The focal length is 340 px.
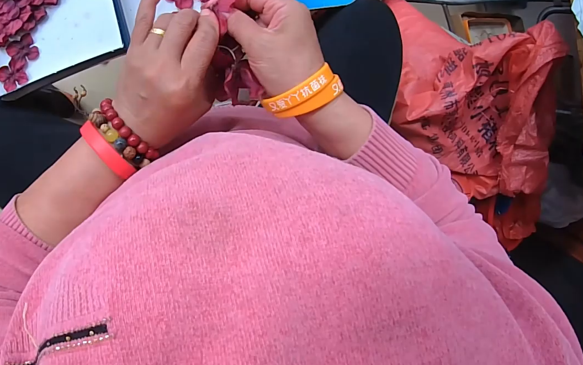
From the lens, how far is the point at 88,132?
0.24m

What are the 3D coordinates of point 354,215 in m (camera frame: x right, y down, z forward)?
(0.031, 0.015, 0.163)

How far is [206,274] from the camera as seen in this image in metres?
0.14

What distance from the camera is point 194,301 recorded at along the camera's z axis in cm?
13.4

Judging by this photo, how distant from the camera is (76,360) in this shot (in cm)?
10.0

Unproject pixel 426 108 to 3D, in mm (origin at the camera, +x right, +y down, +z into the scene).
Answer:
(291, -155, 665)

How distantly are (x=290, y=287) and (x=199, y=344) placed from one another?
0.150 feet

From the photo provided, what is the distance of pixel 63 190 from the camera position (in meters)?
0.23

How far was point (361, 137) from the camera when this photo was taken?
0.26 metres

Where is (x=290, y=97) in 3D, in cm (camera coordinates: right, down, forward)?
(0.1, -6.1, 24.1)

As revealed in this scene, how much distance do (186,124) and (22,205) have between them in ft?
0.52

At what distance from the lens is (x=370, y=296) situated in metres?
0.14

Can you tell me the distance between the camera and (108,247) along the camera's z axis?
0.14 m

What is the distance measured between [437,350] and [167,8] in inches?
18.58

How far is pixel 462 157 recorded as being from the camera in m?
0.73
